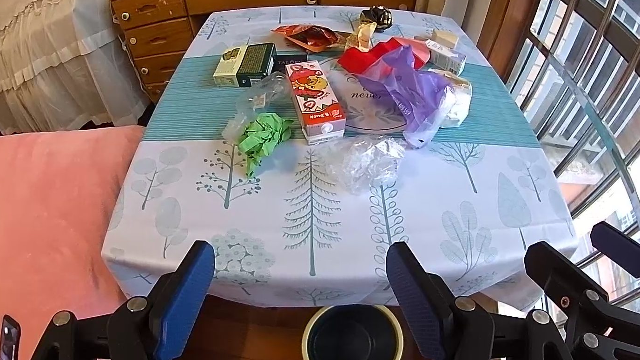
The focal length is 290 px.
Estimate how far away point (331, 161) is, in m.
0.322
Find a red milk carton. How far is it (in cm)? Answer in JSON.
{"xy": [316, 100], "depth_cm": 33.5}
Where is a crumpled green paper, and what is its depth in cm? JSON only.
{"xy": [265, 136], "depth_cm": 31.3}
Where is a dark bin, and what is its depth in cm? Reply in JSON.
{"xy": [352, 345], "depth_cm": 70.9}
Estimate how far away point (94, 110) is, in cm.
118.3
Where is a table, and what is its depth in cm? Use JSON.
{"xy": [426, 228], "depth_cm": 26.6}
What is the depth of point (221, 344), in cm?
74.2
